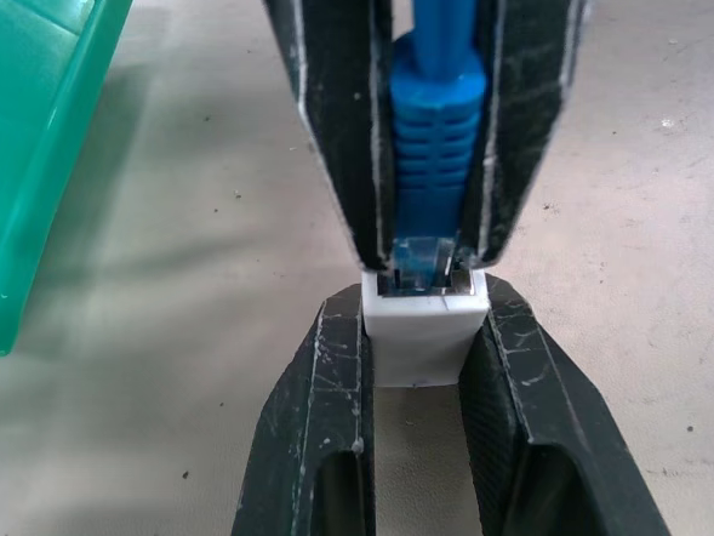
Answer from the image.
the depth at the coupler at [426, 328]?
Approximately 74 mm

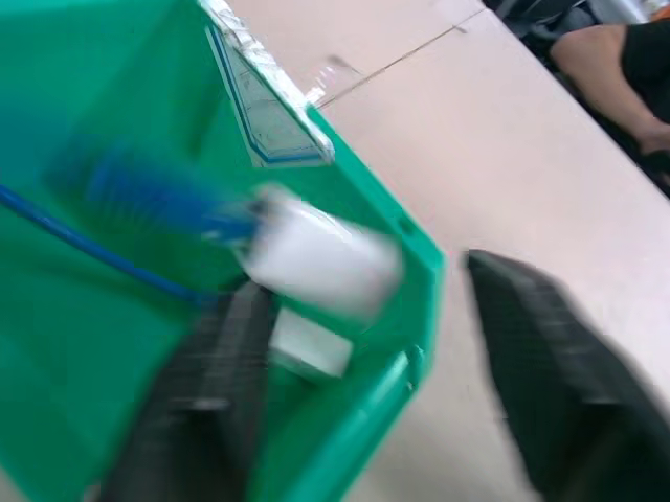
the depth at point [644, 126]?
Approximately 874 mm

